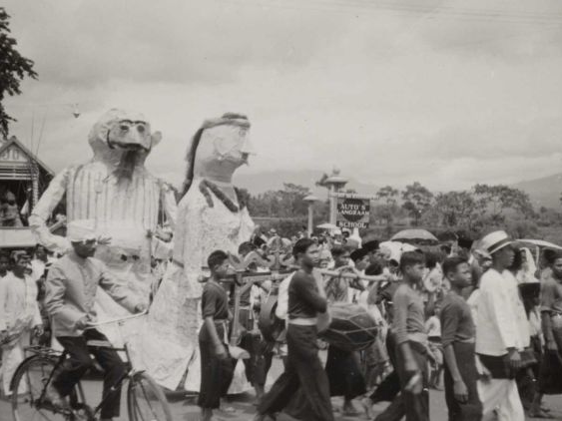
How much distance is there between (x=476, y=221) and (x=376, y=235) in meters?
4.87

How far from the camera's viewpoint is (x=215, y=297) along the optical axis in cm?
646

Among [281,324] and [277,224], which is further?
[277,224]

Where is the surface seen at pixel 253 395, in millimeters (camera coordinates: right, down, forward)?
(-320, 2122, 8306)

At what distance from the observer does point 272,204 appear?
7113 cm

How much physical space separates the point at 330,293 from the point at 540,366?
7.44 feet

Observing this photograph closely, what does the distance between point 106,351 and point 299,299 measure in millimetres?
1607

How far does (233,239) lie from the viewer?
8464 millimetres

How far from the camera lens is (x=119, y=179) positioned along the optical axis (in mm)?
9221

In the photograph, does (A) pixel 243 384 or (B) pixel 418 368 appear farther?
(A) pixel 243 384

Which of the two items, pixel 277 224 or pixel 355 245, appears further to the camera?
pixel 277 224

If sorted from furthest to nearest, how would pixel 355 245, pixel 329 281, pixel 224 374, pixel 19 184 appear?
1. pixel 19 184
2. pixel 355 245
3. pixel 329 281
4. pixel 224 374

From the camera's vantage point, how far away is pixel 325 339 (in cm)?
692

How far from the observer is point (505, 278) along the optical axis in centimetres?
591

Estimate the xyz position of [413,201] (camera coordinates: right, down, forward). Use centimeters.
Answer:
(815, -58, 4443)

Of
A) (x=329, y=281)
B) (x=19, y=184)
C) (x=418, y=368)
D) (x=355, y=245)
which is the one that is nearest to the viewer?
(x=418, y=368)

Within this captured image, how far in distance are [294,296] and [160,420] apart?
1.47 m

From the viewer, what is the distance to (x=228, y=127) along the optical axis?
864cm

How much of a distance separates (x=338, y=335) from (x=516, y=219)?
30310 millimetres

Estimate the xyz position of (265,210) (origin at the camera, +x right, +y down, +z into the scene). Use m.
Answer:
(-1.58, -0.05, 71.88)

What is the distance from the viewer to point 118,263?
29.3ft

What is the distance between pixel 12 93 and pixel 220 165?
70.0 ft

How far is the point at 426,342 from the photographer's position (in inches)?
228
